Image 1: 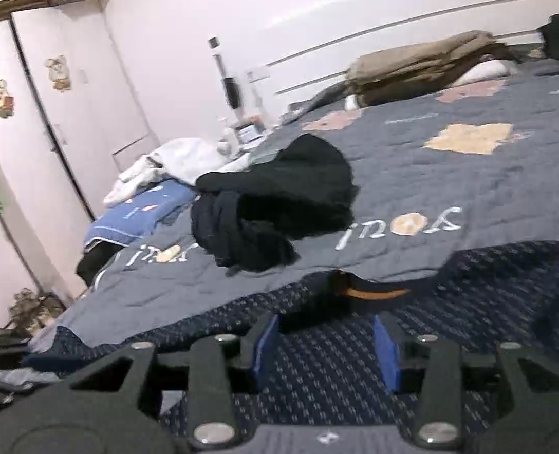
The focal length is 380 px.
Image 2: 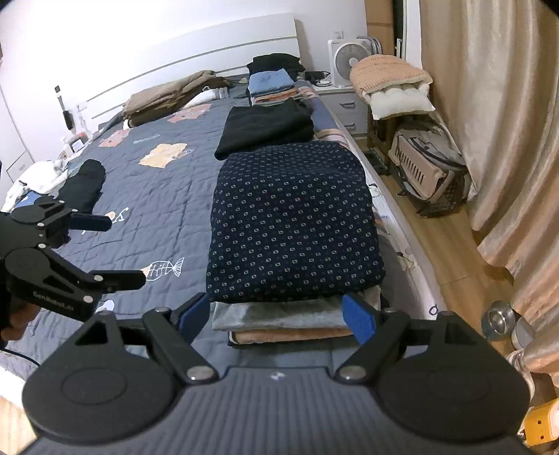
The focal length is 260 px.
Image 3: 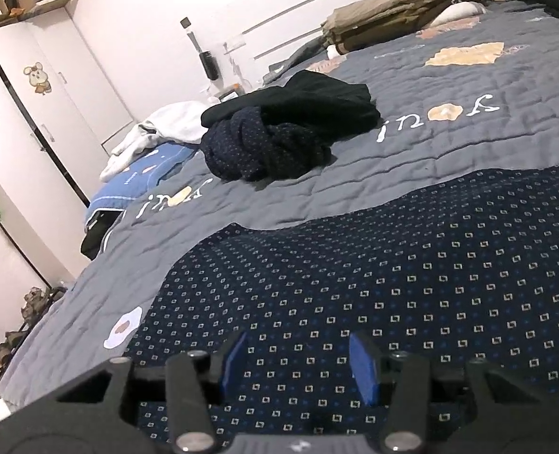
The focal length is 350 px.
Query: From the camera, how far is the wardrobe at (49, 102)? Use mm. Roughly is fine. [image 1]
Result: Its depth is about 1889 mm.
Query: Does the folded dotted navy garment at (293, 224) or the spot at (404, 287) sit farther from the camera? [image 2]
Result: That would be the spot at (404, 287).
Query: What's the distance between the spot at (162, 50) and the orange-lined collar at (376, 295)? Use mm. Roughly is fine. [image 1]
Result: approx 2299 mm
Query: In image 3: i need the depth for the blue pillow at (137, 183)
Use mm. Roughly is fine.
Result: It's roughly 1031 mm from the lens.
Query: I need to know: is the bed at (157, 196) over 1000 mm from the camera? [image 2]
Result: no
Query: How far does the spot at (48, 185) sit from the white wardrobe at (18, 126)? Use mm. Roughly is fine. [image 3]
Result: Roughly 424 mm in a straight line.
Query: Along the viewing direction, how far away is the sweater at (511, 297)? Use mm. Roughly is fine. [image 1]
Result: Close to 320 mm.
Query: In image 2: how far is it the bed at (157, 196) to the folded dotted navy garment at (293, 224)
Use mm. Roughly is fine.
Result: Best guess: 515 mm.
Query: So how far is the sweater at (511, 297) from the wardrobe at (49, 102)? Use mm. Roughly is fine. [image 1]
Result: Straight line: 2388 mm.
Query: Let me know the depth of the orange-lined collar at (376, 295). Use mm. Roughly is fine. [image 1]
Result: It's about 437 mm away.
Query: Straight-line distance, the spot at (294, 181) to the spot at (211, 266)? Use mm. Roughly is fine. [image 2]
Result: ~144 mm
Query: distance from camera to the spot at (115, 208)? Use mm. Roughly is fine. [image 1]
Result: Looks like 1268 mm.
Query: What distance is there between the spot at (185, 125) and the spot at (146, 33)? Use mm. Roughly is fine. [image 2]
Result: Somewhere around 997 mm.
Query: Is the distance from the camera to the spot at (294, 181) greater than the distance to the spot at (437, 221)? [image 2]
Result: no
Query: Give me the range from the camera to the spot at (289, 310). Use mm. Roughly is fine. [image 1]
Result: Around 420 mm.
